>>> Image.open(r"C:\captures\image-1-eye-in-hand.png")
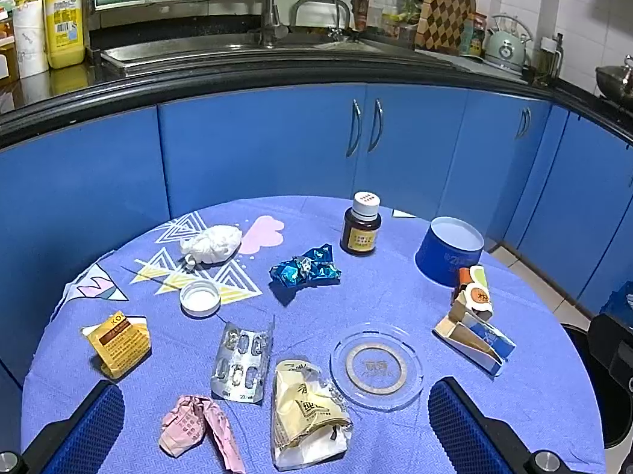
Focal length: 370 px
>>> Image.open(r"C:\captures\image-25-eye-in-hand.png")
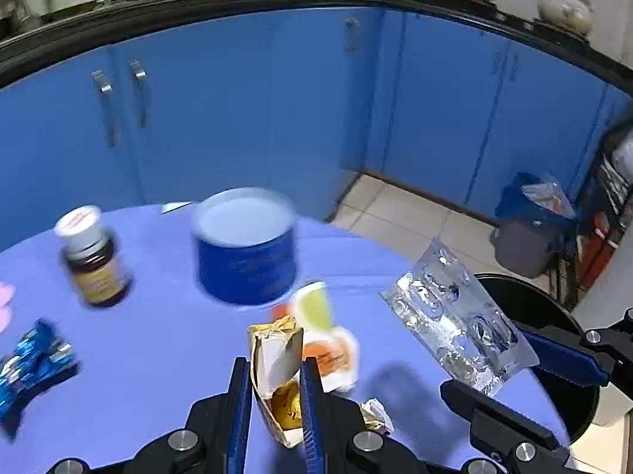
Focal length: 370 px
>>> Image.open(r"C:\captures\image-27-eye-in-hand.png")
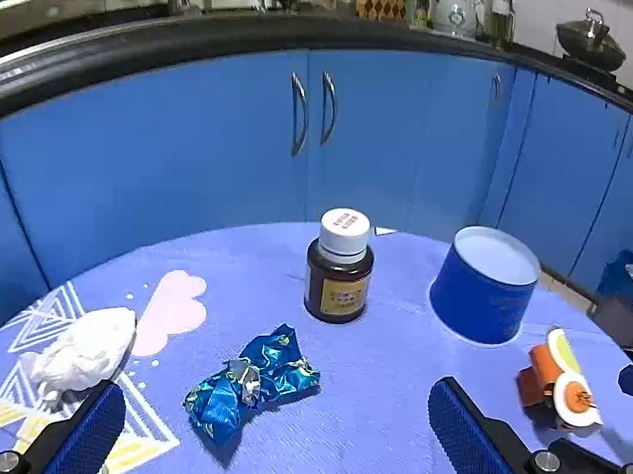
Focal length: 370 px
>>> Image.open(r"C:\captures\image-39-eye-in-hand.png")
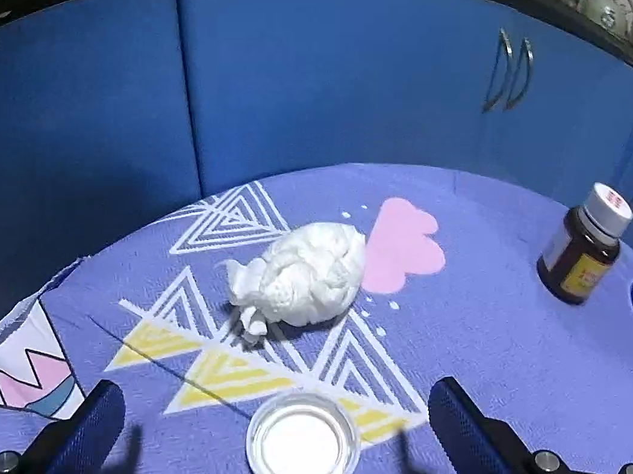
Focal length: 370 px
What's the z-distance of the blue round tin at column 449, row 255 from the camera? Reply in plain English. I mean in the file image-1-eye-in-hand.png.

I'd say 38.1 centimeters.

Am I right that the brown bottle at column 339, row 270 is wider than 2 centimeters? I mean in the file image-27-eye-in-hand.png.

Yes

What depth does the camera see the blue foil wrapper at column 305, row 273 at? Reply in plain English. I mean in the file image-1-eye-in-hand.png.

37.7 centimeters from the camera.

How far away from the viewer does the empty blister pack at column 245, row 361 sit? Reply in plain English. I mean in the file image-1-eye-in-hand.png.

It's about 30.6 centimeters away.

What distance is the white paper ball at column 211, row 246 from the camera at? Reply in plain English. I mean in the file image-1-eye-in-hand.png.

39.2 centimeters from the camera.

